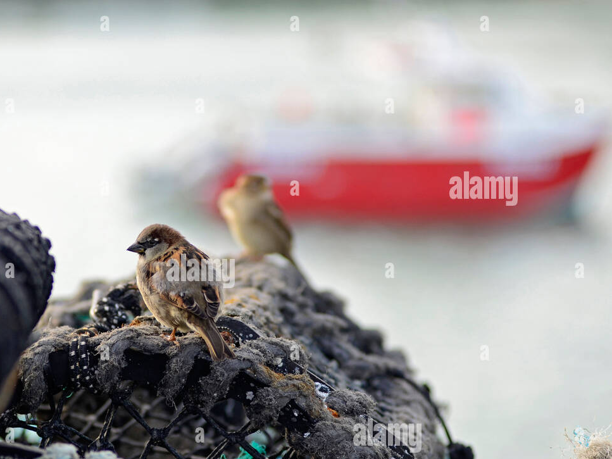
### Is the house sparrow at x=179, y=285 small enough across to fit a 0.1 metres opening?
Yes.

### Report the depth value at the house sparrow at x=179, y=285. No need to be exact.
1.12 metres.

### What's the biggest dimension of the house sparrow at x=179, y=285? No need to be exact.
0.13 metres.

